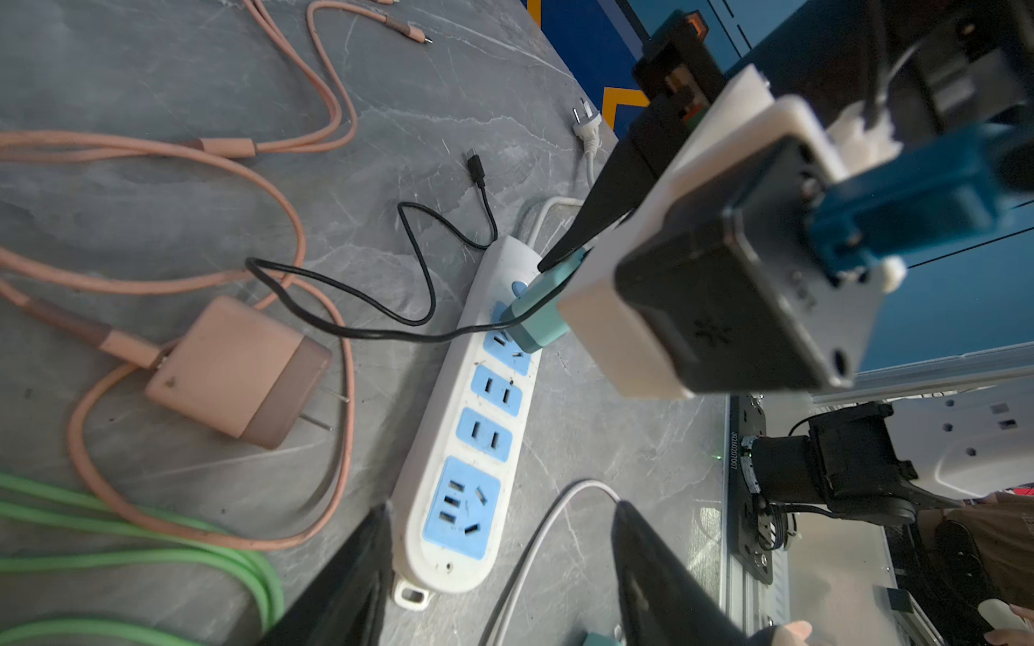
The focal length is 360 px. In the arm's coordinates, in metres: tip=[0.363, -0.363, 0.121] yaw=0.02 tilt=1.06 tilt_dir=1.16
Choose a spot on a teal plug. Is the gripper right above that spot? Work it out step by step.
Teal plug: pixel (542, 318)
Spot straight below the gripper: (373, 513)
Gap right in the picture ≈ 0.045 m
Gap up in the picture ≈ 0.080 m
Picture right, in the arm's axes = (cos(yaw), sin(yaw)) = (cos(0.02), sin(0.02)) = (1.000, 0.020)
Picture up, in the arm's axes = (-sin(yaw), cos(yaw)) = (-0.020, 1.000)
Move = gap right · picture right + gap up · picture up = 0.045 · (1.000, 0.020) + 0.080 · (-0.020, 1.000) = (0.043, 0.081) m
New position = tip + move = (0.363, -0.363) + (0.043, 0.081) = (0.406, -0.282) m
Distance to move = √(0.043² + 0.081²) = 0.092 m
Lined up (within 0.02 m)? 0.092 ≥ 0.02, so no
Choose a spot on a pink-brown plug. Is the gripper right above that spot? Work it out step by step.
Pink-brown plug: pixel (235, 372)
Spot straight below the gripper: (373, 513)
Gap right in the picture ≈ -0.068 m
Gap up in the picture ≈ 0.044 m
Picture right, in the arm's axes = (cos(yaw), sin(yaw)) = (cos(0.02), sin(0.02)) = (1.000, 0.020)
Picture up, in the arm's axes = (-sin(yaw), cos(yaw)) = (-0.020, 1.000)
Move = gap right · picture right + gap up · picture up = -0.068 · (1.000, 0.020) + 0.044 · (-0.020, 1.000) = (-0.069, 0.043) m
New position = tip + move = (0.363, -0.363) + (-0.069, 0.043) = (0.294, -0.320) m
Distance to move = √((-0.069)² + 0.043²) = 0.081 m
Lined up (within 0.02 m)? 0.081 ≥ 0.02, so no
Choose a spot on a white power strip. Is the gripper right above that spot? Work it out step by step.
White power strip: pixel (475, 413)
Spot straight below the gripper: (373, 513)
Gap right in the picture ≈ 0.036 m
Gap up in the picture ≈ 0.044 m
Picture right, in the arm's axes = (cos(yaw), sin(yaw)) = (cos(0.02), sin(0.02)) = (1.000, 0.020)
Picture up, in the arm's axes = (-sin(yaw), cos(yaw)) = (-0.020, 1.000)
Move = gap right · picture right + gap up · picture up = 0.036 · (1.000, 0.020) + 0.044 · (-0.020, 1.000) = (0.035, 0.045) m
New position = tip + move = (0.363, -0.363) + (0.035, 0.045) = (0.398, -0.318) m
Distance to move = √(0.035² + 0.045²) = 0.057 m
Lined up (within 0.02 m)? 0.057 ≥ 0.02, so no
